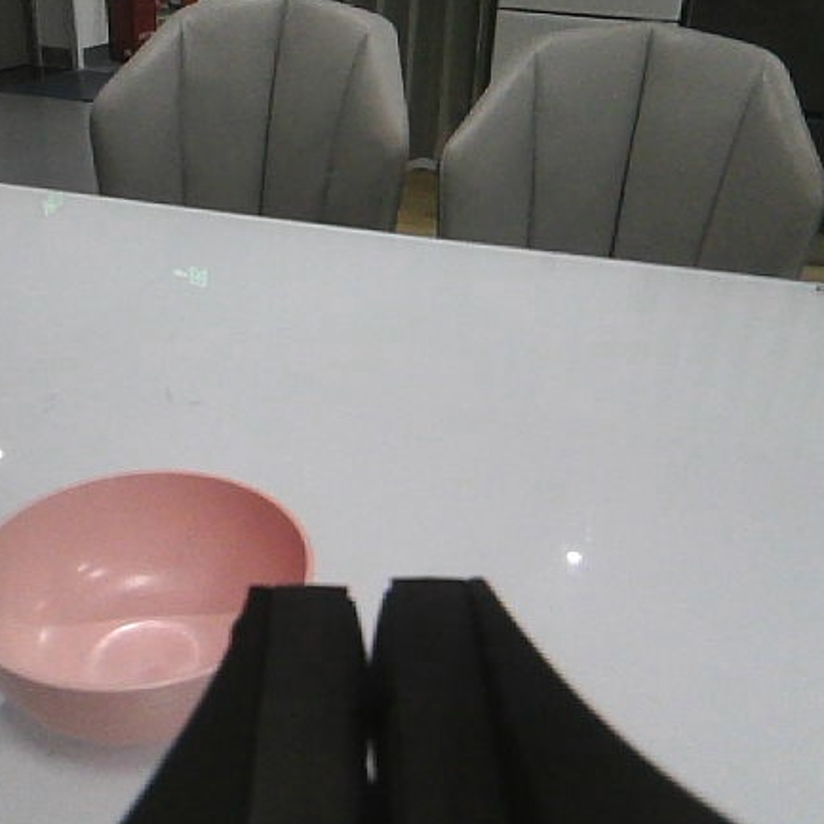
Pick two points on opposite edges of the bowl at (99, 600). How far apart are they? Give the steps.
Physical size ≈ 12.9 cm
Opposite edges: (19, 707), (216, 477)
Size in the image = √((216 - 19)² + (707 - 477)²) = 303 px
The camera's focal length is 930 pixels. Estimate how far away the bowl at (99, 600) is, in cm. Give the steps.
Depth = focal length × physical size / size in the image = 930 × 12.9 / 303 = 39.6 cm
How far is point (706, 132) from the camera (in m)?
1.22
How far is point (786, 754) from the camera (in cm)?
37.6
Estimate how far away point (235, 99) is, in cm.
140.9
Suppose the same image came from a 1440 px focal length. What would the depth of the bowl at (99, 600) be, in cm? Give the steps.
Depth = focal length × physical size / size in the image = 1440 × 12.9 / 303 = 61.3 cm
